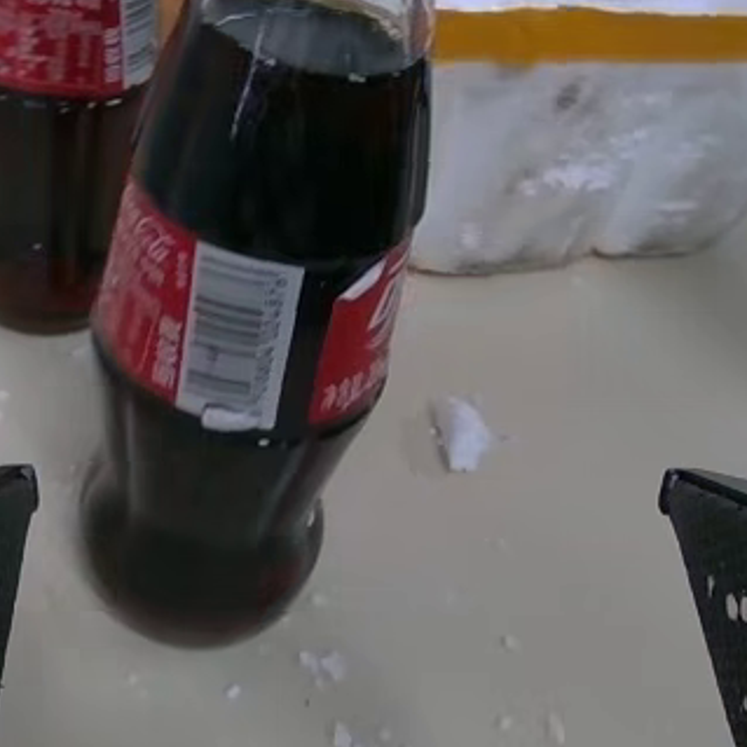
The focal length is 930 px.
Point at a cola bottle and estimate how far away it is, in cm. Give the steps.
Position in the image: (244, 324)
Edge pixels: (119, 211), (400, 273)
Size in pixels = sqrt((400 - 119)^2 + (273 - 211)^2) = 288 px
Physical size ≈ 4.7 cm
Depth = focal length * physical size / size in pixels = 930 * 4.7 / 288 = 15.2 cm
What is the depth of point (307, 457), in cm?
16.7
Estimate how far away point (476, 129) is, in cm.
28.3
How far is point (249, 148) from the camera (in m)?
0.13
